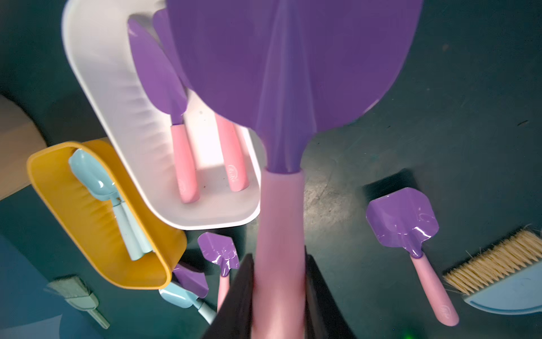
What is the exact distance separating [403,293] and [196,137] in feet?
1.236

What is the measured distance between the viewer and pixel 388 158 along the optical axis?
22.3cm

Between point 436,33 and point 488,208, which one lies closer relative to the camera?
point 436,33

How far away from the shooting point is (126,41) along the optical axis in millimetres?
221

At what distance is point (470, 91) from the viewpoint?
18.3cm

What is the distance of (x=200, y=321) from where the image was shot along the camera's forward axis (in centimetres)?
45.3

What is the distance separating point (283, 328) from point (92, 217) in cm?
41.1

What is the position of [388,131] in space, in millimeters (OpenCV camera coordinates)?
(130, -29, 212)

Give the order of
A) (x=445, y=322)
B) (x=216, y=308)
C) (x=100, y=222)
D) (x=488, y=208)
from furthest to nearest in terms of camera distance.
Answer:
1. (x=216, y=308)
2. (x=100, y=222)
3. (x=445, y=322)
4. (x=488, y=208)

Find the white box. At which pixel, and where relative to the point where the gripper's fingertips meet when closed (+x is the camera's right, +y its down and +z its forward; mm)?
(96,73), offset (-186, -136, 106)

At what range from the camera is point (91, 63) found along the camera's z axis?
197 mm

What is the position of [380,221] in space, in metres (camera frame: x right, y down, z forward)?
(0.137, 0.072, 0.238)

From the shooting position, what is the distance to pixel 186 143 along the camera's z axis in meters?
0.253

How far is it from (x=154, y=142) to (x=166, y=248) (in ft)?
0.498

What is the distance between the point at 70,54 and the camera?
0.601 feet

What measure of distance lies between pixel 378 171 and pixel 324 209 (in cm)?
8.3

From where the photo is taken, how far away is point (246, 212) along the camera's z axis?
22.1cm

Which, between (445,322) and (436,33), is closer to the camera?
(436,33)
